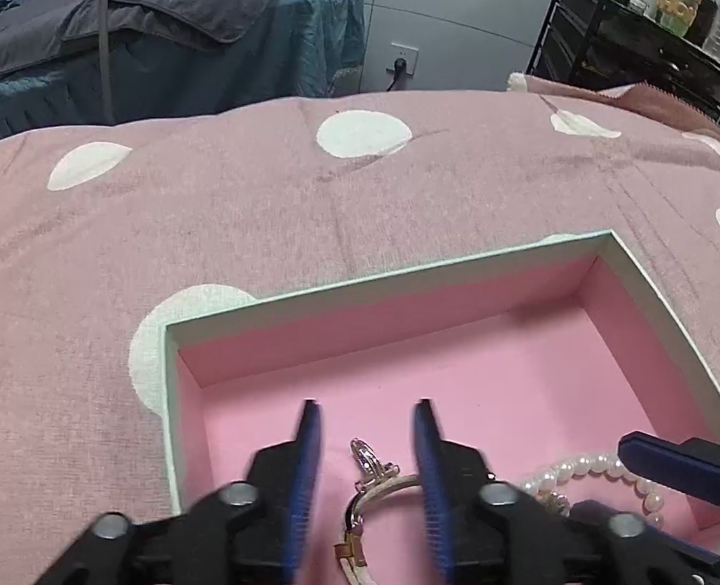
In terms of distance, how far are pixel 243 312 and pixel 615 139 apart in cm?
34.4

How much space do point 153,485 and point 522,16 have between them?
51.60 inches

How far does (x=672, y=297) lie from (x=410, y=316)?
17.6cm

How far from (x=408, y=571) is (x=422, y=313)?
104 mm

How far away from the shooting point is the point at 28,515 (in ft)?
0.382

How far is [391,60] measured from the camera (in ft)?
3.904

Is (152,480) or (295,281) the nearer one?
(152,480)

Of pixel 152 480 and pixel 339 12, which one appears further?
pixel 339 12

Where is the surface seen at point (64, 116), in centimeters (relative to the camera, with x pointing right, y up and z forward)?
(-60.0, 35.9, 67.1)

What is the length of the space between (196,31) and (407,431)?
66.6cm

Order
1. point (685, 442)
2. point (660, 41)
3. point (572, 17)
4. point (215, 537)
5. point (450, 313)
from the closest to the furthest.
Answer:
point (215, 537)
point (685, 442)
point (450, 313)
point (660, 41)
point (572, 17)

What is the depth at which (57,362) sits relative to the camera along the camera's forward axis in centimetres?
16.3

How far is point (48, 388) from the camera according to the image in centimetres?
15.4

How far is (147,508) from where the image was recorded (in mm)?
134

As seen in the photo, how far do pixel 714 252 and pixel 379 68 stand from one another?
47.41 inches

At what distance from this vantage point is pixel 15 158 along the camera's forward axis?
0.815ft

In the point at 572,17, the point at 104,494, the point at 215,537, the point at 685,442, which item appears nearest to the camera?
the point at 215,537

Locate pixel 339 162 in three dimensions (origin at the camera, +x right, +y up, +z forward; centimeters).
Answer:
(-1.4, 8.5, 27.4)

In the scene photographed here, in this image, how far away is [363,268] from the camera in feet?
0.718

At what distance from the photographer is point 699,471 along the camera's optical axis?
9.4 cm

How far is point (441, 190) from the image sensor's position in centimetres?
25.7

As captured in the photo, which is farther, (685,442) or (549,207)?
(549,207)

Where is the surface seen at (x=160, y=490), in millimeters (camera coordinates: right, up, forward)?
(-77, -76, 140)
